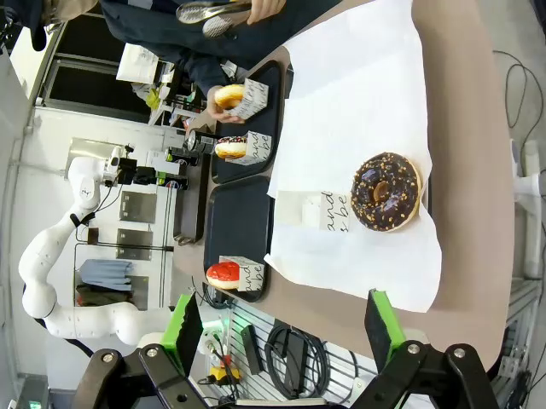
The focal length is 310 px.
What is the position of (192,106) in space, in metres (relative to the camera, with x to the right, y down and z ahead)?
(-0.621, -0.794, 2.221)

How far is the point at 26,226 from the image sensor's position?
2643mm

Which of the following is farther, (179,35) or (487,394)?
(179,35)

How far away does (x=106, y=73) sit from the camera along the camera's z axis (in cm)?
325.0

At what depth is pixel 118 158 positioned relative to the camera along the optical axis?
92.0cm

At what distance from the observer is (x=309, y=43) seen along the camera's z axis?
0.50 m

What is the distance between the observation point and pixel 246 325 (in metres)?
0.93

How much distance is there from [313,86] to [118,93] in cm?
370.6

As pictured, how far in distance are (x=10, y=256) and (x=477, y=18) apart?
394.5 cm

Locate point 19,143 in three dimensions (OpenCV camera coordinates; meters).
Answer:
(-2.793, -0.737, 2.508)

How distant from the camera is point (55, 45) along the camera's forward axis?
281.8cm

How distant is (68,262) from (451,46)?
3.65 m

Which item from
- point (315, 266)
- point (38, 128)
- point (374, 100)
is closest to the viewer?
point (374, 100)

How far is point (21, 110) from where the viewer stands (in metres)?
2.38

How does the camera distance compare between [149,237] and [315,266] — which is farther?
[149,237]

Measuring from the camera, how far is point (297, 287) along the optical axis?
51.8 centimetres

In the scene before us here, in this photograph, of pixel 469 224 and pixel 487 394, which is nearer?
pixel 487 394

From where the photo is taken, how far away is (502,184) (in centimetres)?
25.3

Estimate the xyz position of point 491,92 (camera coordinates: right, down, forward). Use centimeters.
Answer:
(23.9, -13.0, 26.1)

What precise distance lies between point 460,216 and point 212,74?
2.405 ft

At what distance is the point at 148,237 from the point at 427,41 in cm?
348.2

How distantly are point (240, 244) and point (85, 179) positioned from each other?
57.8 cm

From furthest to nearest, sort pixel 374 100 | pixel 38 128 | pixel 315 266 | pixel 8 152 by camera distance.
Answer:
pixel 38 128
pixel 8 152
pixel 315 266
pixel 374 100
